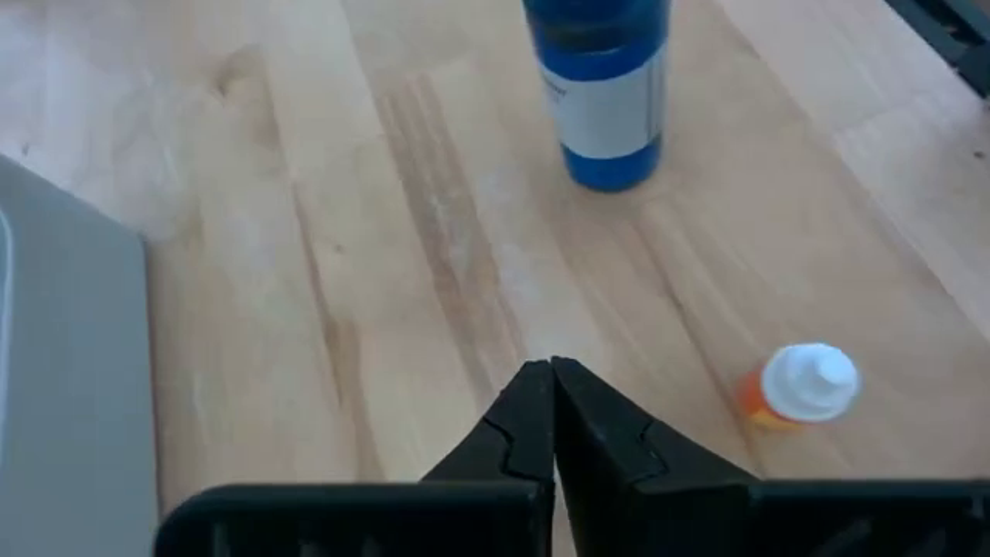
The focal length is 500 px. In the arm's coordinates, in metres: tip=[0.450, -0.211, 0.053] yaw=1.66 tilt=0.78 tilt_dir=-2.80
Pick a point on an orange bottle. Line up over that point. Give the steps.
Orange bottle: at (792, 386)
Spot straight below the gripper: (572, 409)
Error right in the picture: about 0.052 m
Error up in the picture: about -0.004 m
Picture right, in the arm's axes = (cos(yaw), sin(yaw)) = (cos(1.66), sin(1.66)) = (-0.089, 0.996)
Picture up, in the arm's axes = (-sin(yaw), cos(yaw)) = (-0.996, -0.089)
Move = error right * picture right + error up * picture up = 0.052 * (-0.089, 0.996) + (-0.004) * (-0.996, -0.089) = (-0.001, 0.052) m
New position = tip + move = (0.450, -0.211) + (-0.001, 0.052) = (0.449, -0.159) m
Distance to move = sqrt((-0.001)^2 + 0.052^2) = 0.052 m
Lined up before moving (within 0.02 m)? 0.052 >= 0.02, so no
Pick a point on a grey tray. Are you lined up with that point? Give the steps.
Grey tray: at (64, 356)
Spot straight below the gripper: (572, 409)
Error right in the picture: about -0.165 m
Error up in the picture: about 0.017 m
Picture right, in the arm's axes = (cos(yaw), sin(yaw)) = (cos(1.66), sin(1.66)) = (-0.089, 0.996)
Picture up, in the arm's axes = (-sin(yaw), cos(yaw)) = (-0.996, -0.089)
Move = error right * picture right + error up * picture up = -0.165 * (-0.089, 0.996) + 0.017 * (-0.996, -0.089) = (-0.002, -0.166) m
New position = tip + move = (0.450, -0.211) + (-0.002, -0.166) = (0.448, -0.377) m
Distance to move = sqrt((-0.002)^2 + (-0.166)^2) = 0.166 m
Lined up (within 0.02 m)? 0.166 >= 0.02, so no
